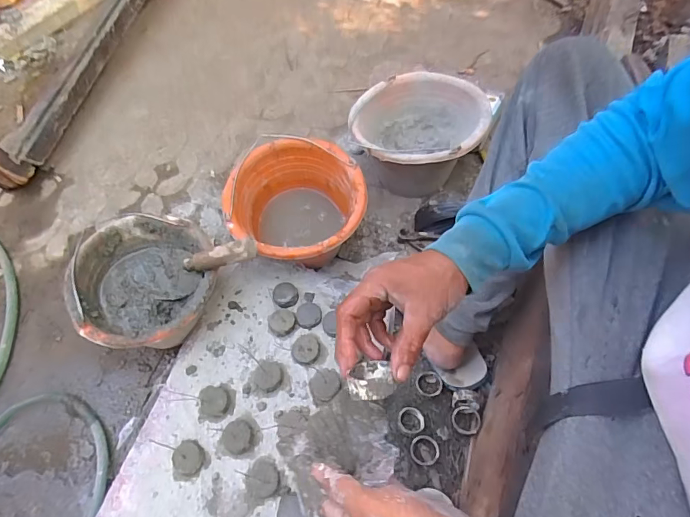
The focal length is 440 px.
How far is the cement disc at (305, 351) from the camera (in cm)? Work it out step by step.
Opposite edges: (305, 333), (305, 365)
True span ≈ 5.3 cm
Span in the image = 365 - 333 = 32 px
Depth = focal length × true span / span in the image = 440 × 5.3 / 32 = 72.9 cm
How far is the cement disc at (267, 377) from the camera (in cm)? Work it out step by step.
Opposite edges: (250, 377), (284, 377)
True span ≈ 5.5 cm
Span in the image = 284 - 250 = 34 px
Depth = focal length × true span / span in the image = 440 × 5.5 / 34 = 71.2 cm
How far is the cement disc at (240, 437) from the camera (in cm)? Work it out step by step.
Opposite edges: (237, 418), (237, 455)
True span ≈ 5.7 cm
Span in the image = 455 - 418 = 37 px
Depth = focal length × true span / span in the image = 440 × 5.7 / 37 = 67.8 cm
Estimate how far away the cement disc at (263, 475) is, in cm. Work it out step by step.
Opposite edges: (262, 457), (262, 500)
True span ≈ 6.2 cm
Span in the image = 500 - 457 = 43 px
Depth = focal length × true span / span in the image = 440 × 6.2 / 43 = 63.4 cm
